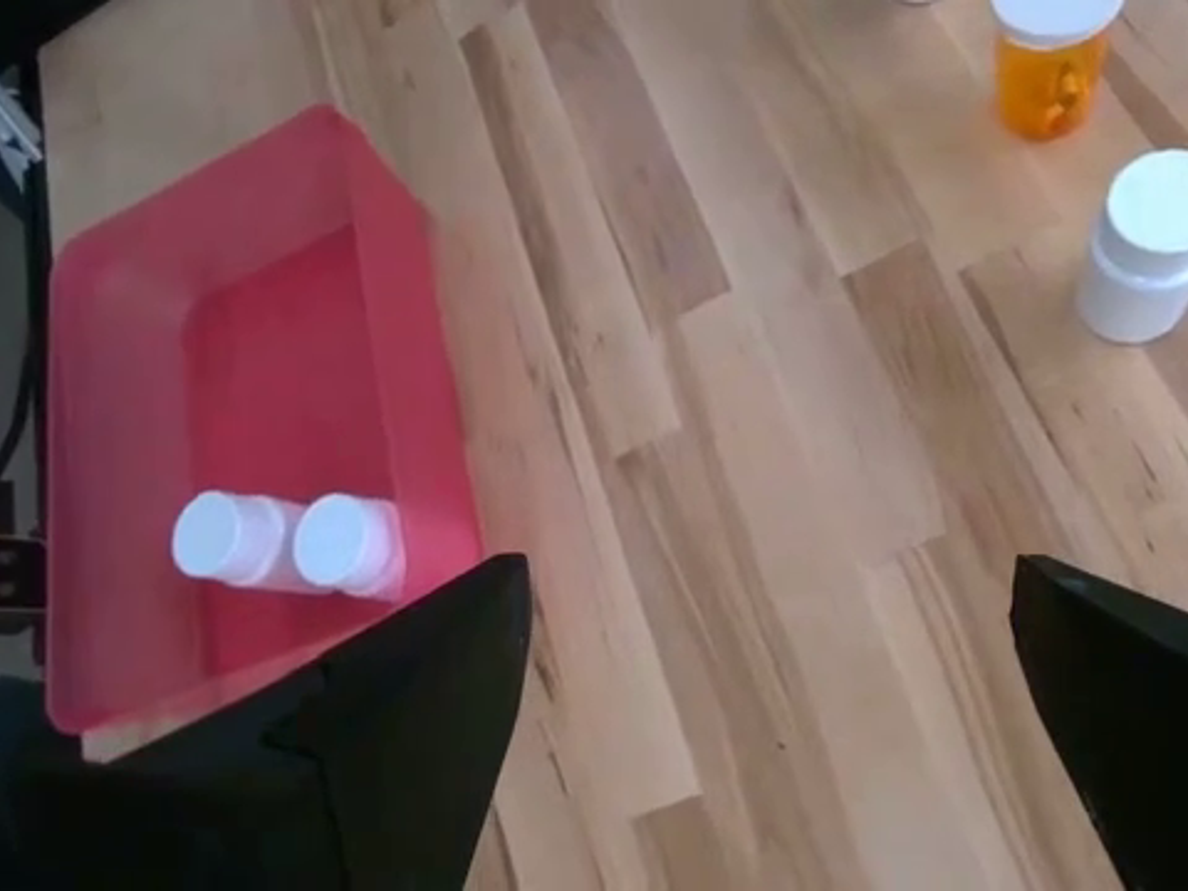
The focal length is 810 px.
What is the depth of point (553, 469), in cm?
36.9
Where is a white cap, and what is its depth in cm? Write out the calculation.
Position in the image: (350, 535)
Edges: (295, 545), (399, 545)
Size in the image = 399 - 295 = 104 px
True size ≈ 4.0 cm
Depth = focal length * true size / size in the image = 810 * 4.0 / 104 = 31.2 cm
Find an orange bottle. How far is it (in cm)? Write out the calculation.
Position in the image: (1053, 40)
Edges: (998, 70), (1100, 70)
Size in the image = 1100 - 998 = 102 px
True size ≈ 3.6 cm
Depth = focal length * true size / size in the image = 810 * 3.6 / 102 = 28.6 cm
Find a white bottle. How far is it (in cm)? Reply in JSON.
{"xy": [1174, 199], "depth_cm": 24.4}
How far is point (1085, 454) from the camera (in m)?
0.299
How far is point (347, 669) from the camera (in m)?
0.071
